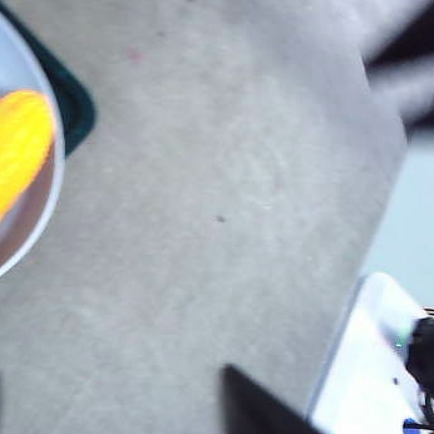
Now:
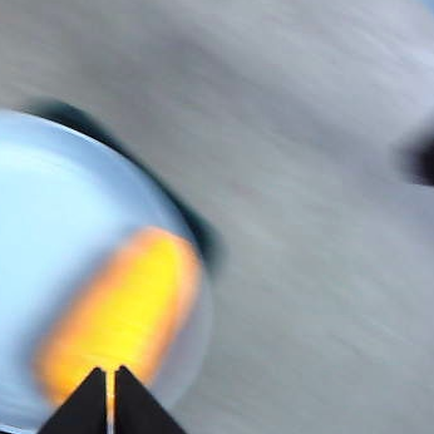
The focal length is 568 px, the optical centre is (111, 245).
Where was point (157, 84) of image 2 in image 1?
out of view
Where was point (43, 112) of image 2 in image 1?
out of view
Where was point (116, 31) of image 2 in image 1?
out of view
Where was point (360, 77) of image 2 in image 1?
out of view
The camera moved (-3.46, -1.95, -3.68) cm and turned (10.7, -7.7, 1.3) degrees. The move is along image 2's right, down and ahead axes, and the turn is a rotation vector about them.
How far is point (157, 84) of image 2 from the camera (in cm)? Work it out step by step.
Match in image 1: out of view, so can't triangulate
Estimated depth ≈ 48.9 cm
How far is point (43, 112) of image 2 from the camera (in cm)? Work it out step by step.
Match in image 1: out of view, so can't triangulate
Estimated depth ≈ 42.9 cm
